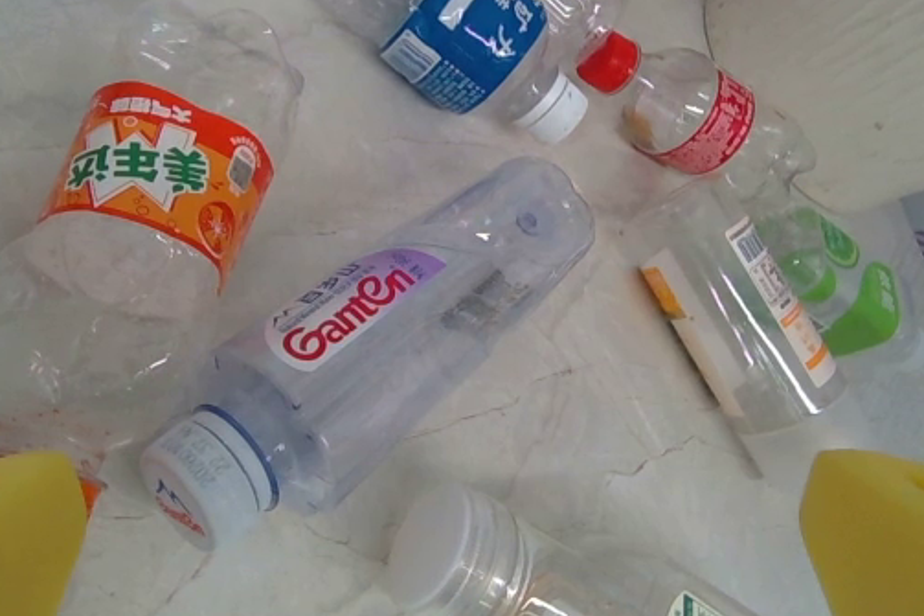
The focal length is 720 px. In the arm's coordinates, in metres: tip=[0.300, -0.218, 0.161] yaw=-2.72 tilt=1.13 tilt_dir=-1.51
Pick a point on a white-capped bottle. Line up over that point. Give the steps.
White-capped bottle: at (484, 565)
Going straight down, the gripper lands at: (121, 581)
Error right in the picture ≈ 0.085 m
Error up in the picture ≈ 0.004 m
Picture right, in the arm's axes = (cos(yaw), sin(yaw)) = (cos(-2.72), sin(-2.72)) = (-0.912, -0.409)
Picture up, in the arm's axes = (-sin(yaw), cos(yaw)) = (0.409, -0.912)
Move = error right × picture right + error up × picture up = 0.085 × (-0.912, -0.409) + 0.004 × (0.409, -0.912) = (-0.076, -0.038) m
Target = tip + move = (0.300, -0.218) + (-0.076, -0.038) = (0.224, -0.256) m
Length of the move = √((-0.076)² + (-0.038)²) = 0.085 m
Lined up before moving (within 0.02 m)? 0.085 ≥ 0.02, so no
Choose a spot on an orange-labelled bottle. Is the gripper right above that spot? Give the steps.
Orange-labelled bottle: at (153, 188)
Going straight down, the gripper lands at: (121, 581)
Error right in the picture ≈ -0.027 m, after correcting for the viewing angle (in raw pixels, the point is right of the landing spot)
Error up in the picture ≈ 0.080 m
Picture right, in the arm's axes = (cos(yaw), sin(yaw)) = (cos(-2.72), sin(-2.72)) = (-0.912, -0.409)
Picture up, in the arm's axes = (-sin(yaw), cos(yaw)) = (0.409, -0.912)
Move = error right × picture right + error up × picture up = -0.027 × (-0.912, -0.409) + 0.080 × (0.409, -0.912) = (0.057, -0.062) m
Target = tip + move = (0.300, -0.218) + (0.057, -0.062) = (0.357, -0.280) m
Length of the move = √(0.057² + (-0.062)²) = 0.084 m
Lined up (within 0.02 m)? 0.084 ≥ 0.02, so no
